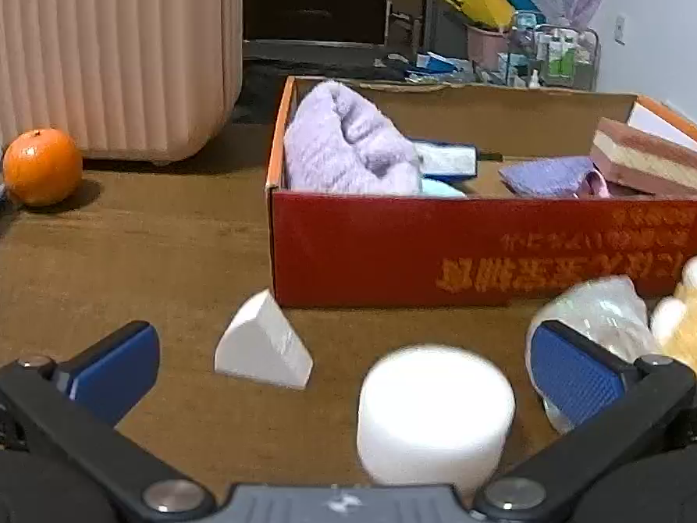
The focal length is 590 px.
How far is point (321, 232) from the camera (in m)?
0.288
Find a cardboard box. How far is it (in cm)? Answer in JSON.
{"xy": [495, 247], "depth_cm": 29.6}
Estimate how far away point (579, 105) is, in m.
0.504
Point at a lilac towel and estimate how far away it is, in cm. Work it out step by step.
Pixel: (343, 145)
Endpoints: (285, 135), (407, 139)
Span in pixels = sqrt((407 - 285)^2 + (139 - 135)^2) = 122 px
True span: about 6.8 cm
Distance = focal length * true span / span in pixels = 590 * 6.8 / 122 = 32.9 cm
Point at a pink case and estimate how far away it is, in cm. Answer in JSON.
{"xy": [35, 22], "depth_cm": 40.9}
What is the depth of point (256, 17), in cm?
477.2
